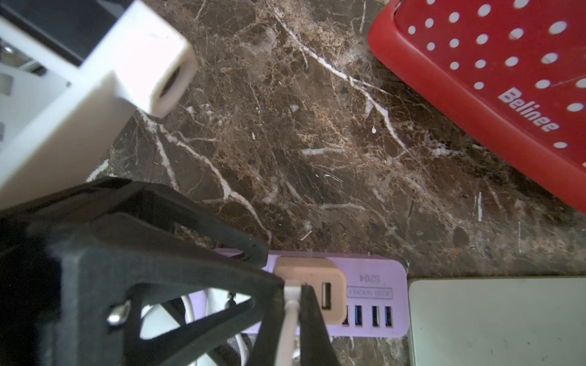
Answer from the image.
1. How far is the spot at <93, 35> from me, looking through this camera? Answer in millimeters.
67mm
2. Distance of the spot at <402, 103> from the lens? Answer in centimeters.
21.4cm
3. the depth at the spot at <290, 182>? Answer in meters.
0.196m
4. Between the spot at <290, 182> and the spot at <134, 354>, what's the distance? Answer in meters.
0.145m
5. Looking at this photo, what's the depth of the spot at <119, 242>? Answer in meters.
0.064m
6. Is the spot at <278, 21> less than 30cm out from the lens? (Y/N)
Y
